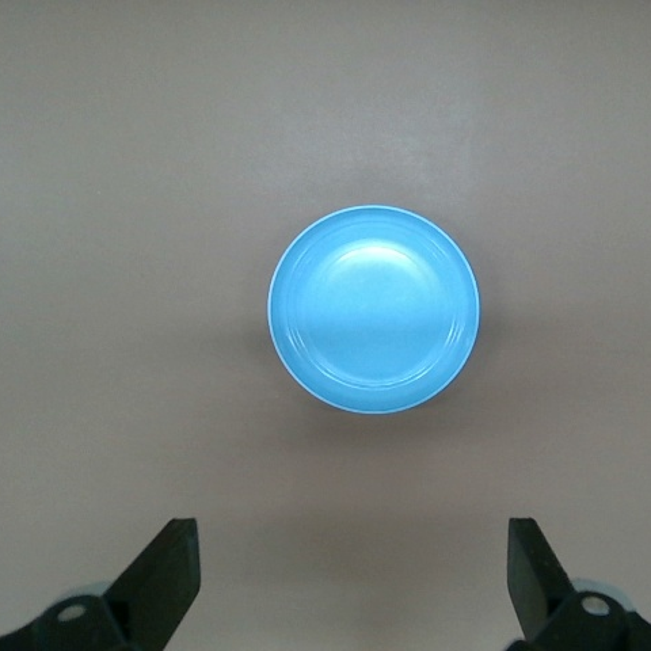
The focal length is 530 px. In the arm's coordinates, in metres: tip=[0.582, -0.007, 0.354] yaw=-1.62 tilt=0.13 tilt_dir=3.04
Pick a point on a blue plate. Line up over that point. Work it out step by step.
Blue plate: pixel (376, 301)
Going straight down, the gripper lands at: (379, 317)
Offset right in the image: about -0.003 m
Offset up in the image: about 0.016 m
Image right, in the arm's axes = (cos(yaw), sin(yaw)) = (cos(-1.62), sin(-1.62)) = (-0.049, -0.999)
Image up, in the arm's axes = (-sin(yaw), cos(yaw)) = (0.999, -0.049)
Move = offset right * image right + offset up * image up = -0.003 * (-0.049, -0.999) + 0.016 * (0.999, -0.049) = (0.016, 0.002) m
Goal = tip + move = (0.582, -0.007) + (0.016, 0.002) = (0.598, -0.005) m
Distance to move = sqrt(0.016^2 + 0.002^2) = 0.016 m
Lined up to begin with (within 0.02 m)? 0.016 < 0.02, so yes
